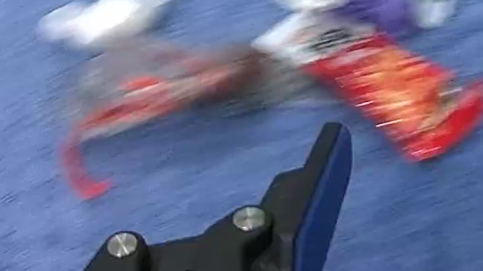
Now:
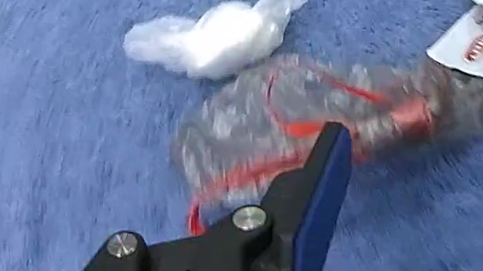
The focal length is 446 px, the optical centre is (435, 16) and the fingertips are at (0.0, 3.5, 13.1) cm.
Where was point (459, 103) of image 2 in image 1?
[259, 83]
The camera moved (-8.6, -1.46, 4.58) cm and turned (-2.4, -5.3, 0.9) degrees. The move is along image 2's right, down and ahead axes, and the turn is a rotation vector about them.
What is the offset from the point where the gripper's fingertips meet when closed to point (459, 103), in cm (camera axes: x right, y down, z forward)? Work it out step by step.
Same point in image 1: (259, 83)
Lens distortion: large, but it has little effect on this depth
With the camera's turn undone = (259, 83) rotated by (2.4, 5.3, -0.9) degrees = (307, 65)
Parallax in x = 307 - 459 = -152 px
Pixels from centre = 307 - 435 = -128 px
Depth = (focal length * move right - pixels from centre * move ahead) / parallax = (446 * (-8.6) - (-128) * 4.58) / (-152) = (-3835.6 - (-586.24)) / (-152) = -3249.36 / (-152) = 21.4 cm
Right of the camera = (x - centre x) * depth / focal length = (459 - 435) * 21.4 / 446 = 1.2 cm
Down from the camera = (y - centre y) * depth / focal length = (103 - 16) * 21.4 / 446 = 4.2 cm
From the fingertips = (right, down, depth) - fingertips = (1.2, 4.2, 21.4) - (0.0, 3.5, 13.1) = (1.2, 0.7, 8.3) cm
Between the fingers? no
